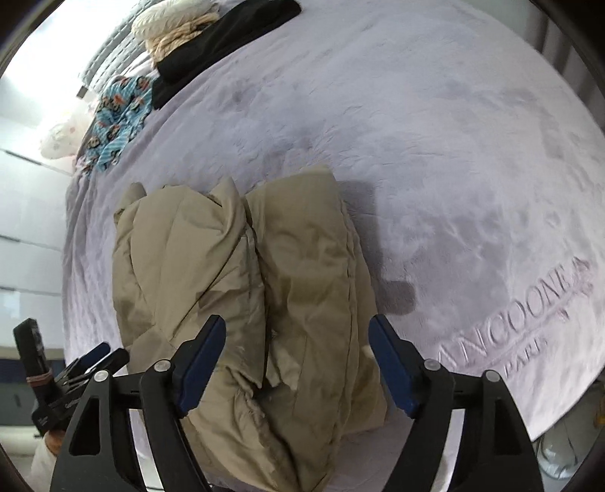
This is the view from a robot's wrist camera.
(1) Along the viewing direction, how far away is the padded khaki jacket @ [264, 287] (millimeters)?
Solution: Approx. 169 mm
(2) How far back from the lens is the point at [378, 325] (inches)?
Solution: Approx. 3.9 in
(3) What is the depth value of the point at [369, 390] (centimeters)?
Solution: Approx. 15.1 cm
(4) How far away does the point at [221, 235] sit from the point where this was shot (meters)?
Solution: Approx. 0.163 m
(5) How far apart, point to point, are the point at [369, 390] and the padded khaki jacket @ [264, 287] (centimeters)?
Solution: Approx. 11.4 cm
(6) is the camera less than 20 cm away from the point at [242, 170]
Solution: No
